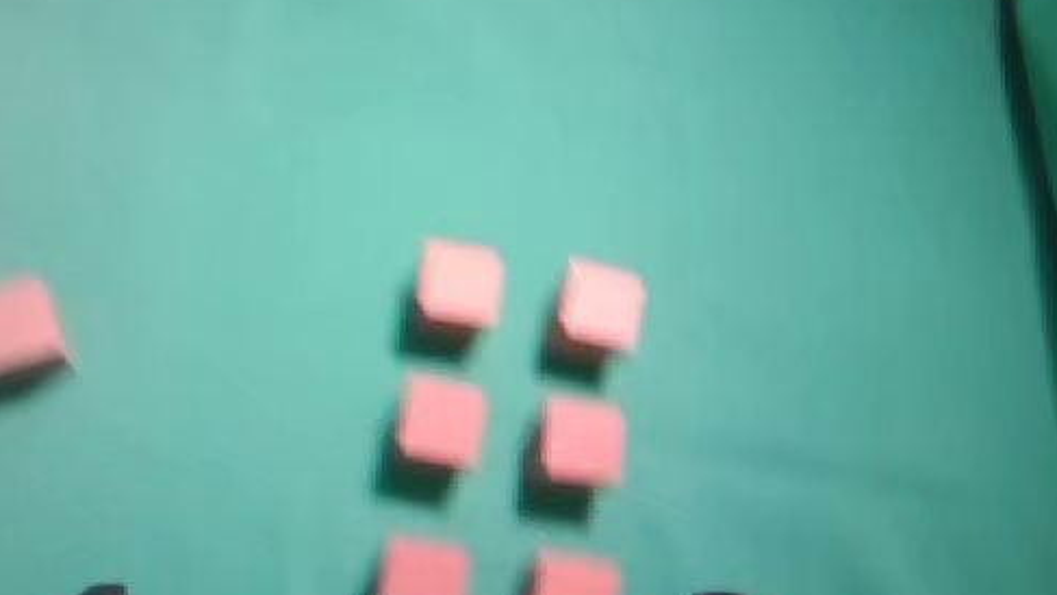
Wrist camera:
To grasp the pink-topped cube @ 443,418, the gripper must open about 0.03 metres.
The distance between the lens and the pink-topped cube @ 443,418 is 0.40 metres.
